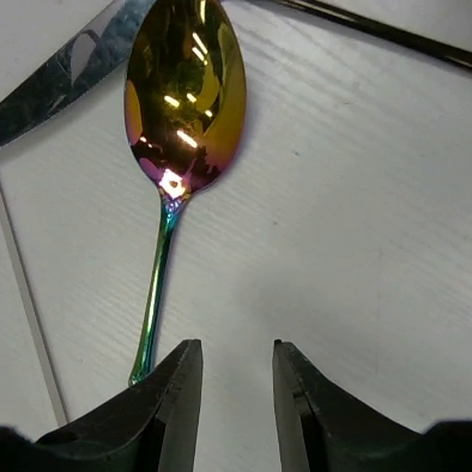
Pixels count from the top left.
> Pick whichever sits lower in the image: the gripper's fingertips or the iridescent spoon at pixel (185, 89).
the gripper's fingertips
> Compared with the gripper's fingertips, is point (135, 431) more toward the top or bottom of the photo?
bottom
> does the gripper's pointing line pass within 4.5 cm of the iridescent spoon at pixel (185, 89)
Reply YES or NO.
NO
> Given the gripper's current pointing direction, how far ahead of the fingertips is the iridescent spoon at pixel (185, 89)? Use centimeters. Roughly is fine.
6 cm
